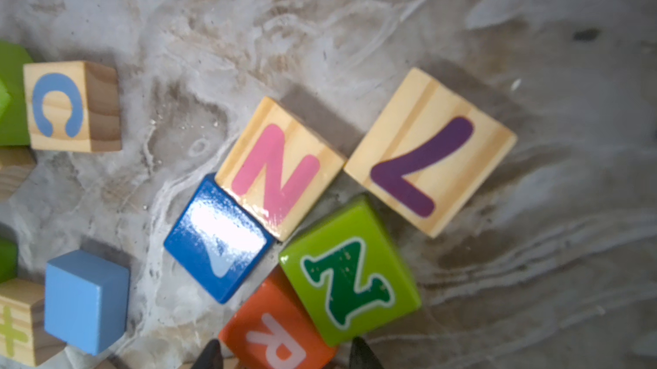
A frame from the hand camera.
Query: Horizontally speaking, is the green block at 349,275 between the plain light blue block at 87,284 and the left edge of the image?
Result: no
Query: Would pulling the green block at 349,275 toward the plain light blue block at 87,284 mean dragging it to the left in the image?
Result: yes
